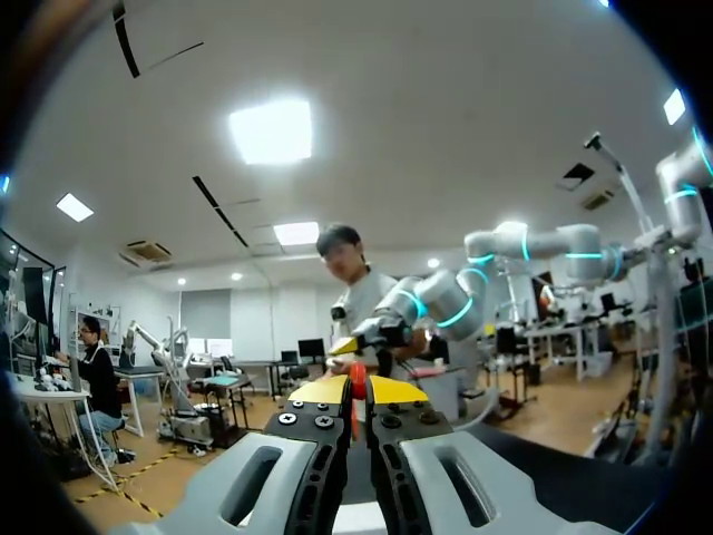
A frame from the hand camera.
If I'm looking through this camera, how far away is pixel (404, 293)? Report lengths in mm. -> 584 mm
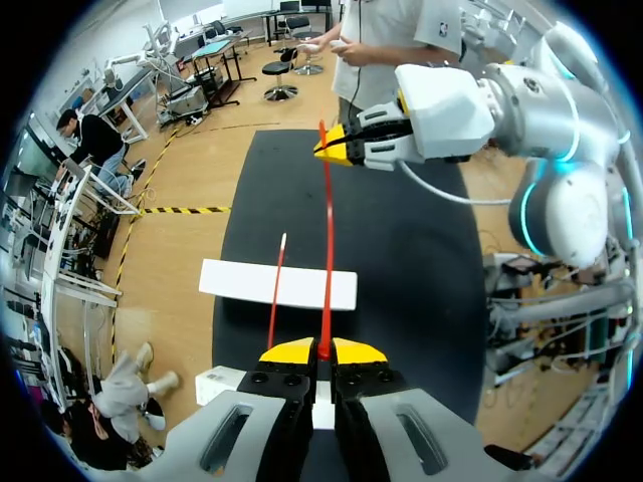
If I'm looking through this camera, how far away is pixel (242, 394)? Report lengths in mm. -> 61 mm
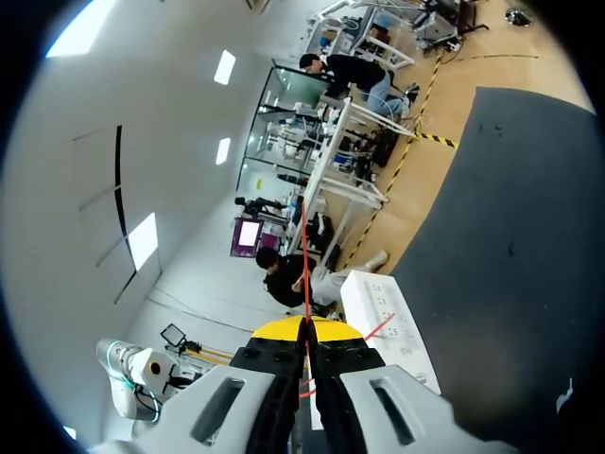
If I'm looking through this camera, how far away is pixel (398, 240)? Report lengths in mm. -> 1566 mm
